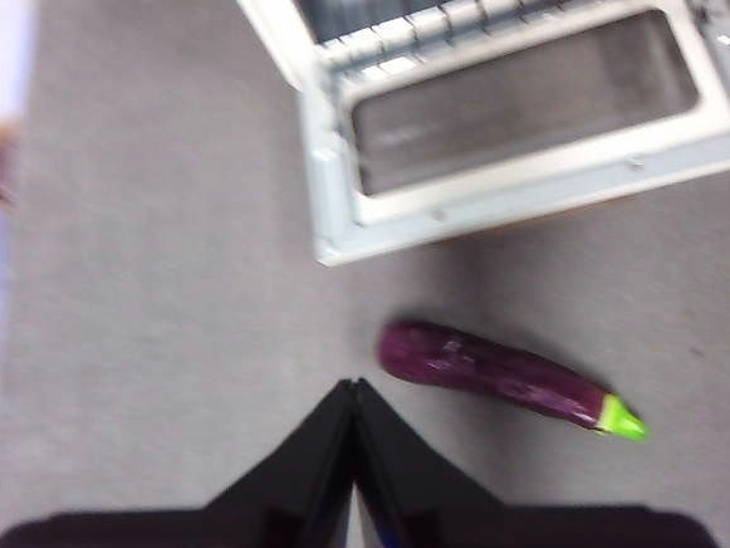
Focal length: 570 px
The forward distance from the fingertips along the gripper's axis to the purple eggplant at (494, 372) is 205 millimeters.
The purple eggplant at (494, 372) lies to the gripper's right.
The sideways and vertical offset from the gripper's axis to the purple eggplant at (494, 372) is 86 millimeters right and 104 millimeters down.
